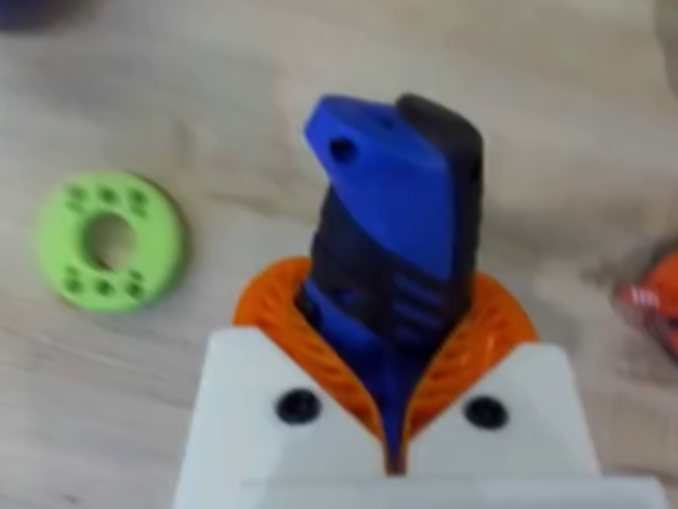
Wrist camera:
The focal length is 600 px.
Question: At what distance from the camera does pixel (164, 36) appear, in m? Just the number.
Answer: 0.407

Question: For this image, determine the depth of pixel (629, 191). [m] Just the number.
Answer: 0.394

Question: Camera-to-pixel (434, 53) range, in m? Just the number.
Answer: 0.399

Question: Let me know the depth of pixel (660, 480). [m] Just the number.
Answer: 0.392

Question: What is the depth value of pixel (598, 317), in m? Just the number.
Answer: 0.395

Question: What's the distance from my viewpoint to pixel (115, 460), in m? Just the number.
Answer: 0.408

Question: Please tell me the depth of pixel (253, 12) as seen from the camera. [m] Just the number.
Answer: 0.404

